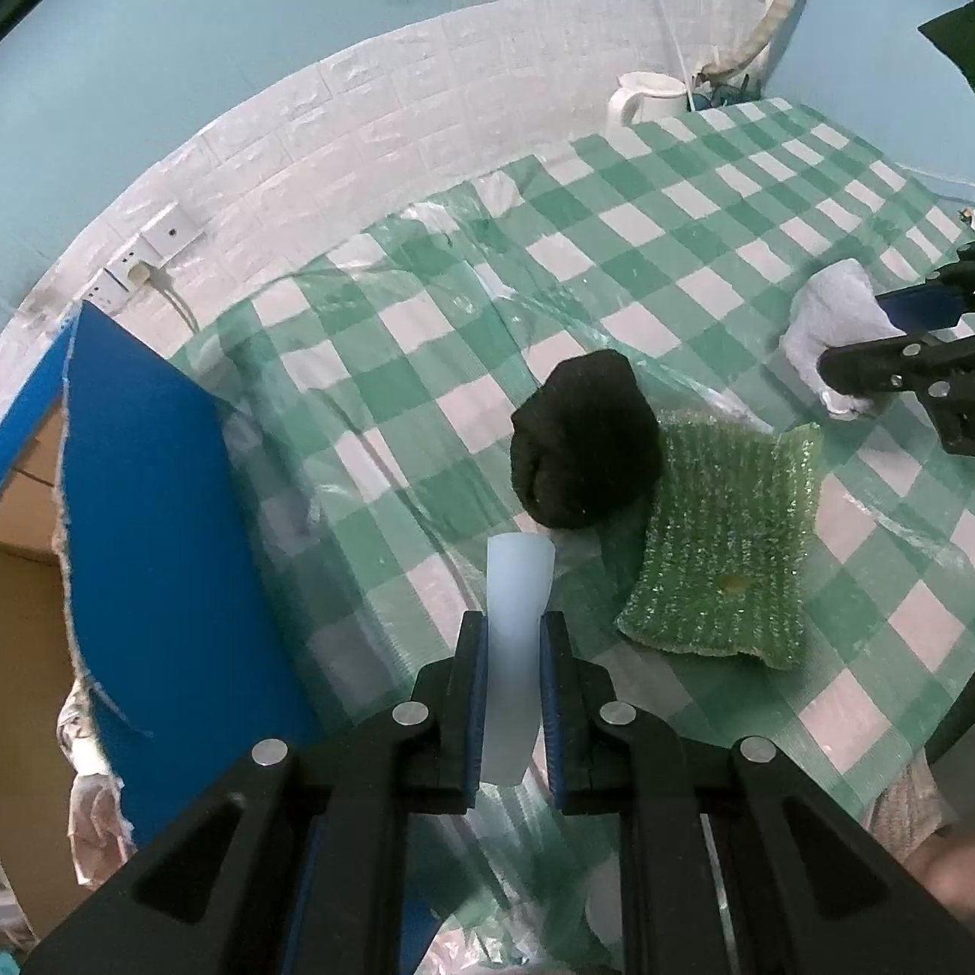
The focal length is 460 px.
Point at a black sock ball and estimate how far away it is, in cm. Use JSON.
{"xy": [586, 443], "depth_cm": 15.3}
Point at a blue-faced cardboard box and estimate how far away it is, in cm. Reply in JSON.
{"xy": [151, 488], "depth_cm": 13.8}
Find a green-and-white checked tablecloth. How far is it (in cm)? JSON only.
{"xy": [699, 224], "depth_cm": 24.0}
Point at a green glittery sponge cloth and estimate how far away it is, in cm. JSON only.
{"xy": [727, 541], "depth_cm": 16.3}
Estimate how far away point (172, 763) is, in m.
0.08
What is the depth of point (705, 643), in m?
0.15
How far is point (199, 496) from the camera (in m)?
0.17
